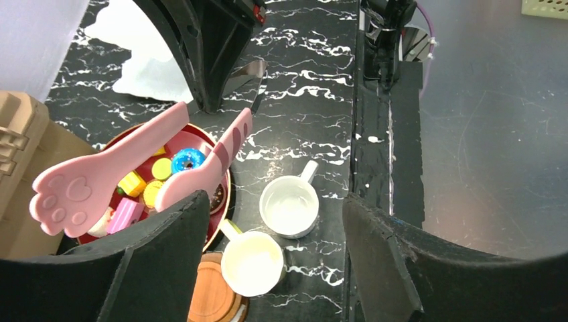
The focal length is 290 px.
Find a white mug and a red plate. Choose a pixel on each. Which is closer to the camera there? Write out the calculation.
White mug: at (289, 204), depth ≈ 45.9 cm
Red plate: at (192, 137), depth ≈ 58.1 cm
Compare the depths: 45.9 < 58.1
Closer: white mug
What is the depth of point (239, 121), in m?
0.20
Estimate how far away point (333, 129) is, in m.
0.56
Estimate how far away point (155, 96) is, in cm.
61.3
